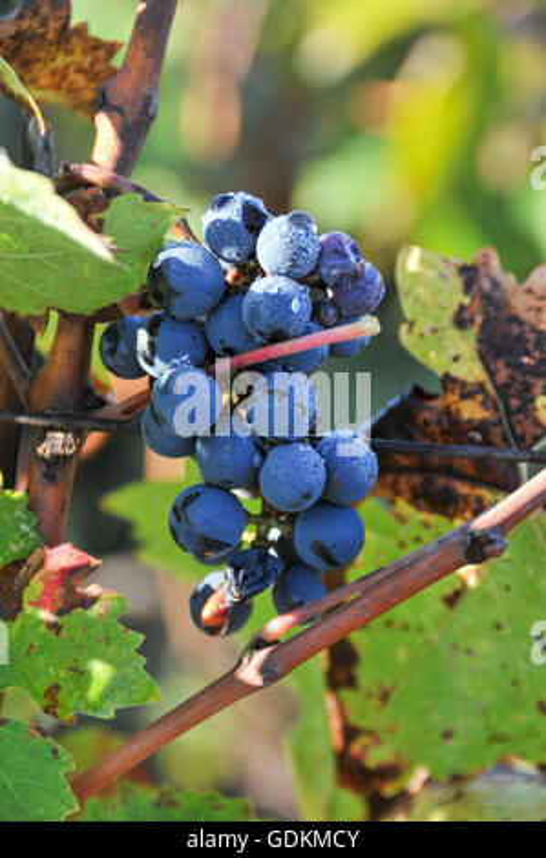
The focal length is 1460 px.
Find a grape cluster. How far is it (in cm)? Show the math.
Position in the image: (265, 422)
Opposite edges: (240, 192), (243, 623)
Apparent size = sqrt((243 - 240)^2 + (623 - 192)^2) = 431 px
Physical size ≈ 7.9 cm
Distance = focal length * physical size / apparent size = 1460 * 7.9 / 431 = 26.8 cm
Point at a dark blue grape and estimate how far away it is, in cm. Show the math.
Position in the image: (185, 280)
Opposite edges: (163, 249), (209, 311)
Apparent size = sqrt((209 - 163)^2 + (311 - 249)^2) = 77 px
Physical size ≈ 1.4 cm
Distance = focal length * physical size / apparent size = 1460 * 1.4 / 77 = 26.5 cm
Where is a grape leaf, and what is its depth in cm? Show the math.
Position in the image: (167, 805)
Opposite edges: (86, 805), (251, 807)
Apparent size = sqrt((251 - 86)^2 + (807 - 805)^2) = 165 px
Physical size ≈ 3.8 cm
Distance = focal length * physical size / apparent size = 1460 * 3.8 / 165 = 33.6 cm
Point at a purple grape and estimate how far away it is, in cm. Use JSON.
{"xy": [338, 258], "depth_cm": 26.6}
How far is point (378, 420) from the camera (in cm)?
32.5
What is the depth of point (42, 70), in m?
0.320
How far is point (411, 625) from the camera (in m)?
0.341
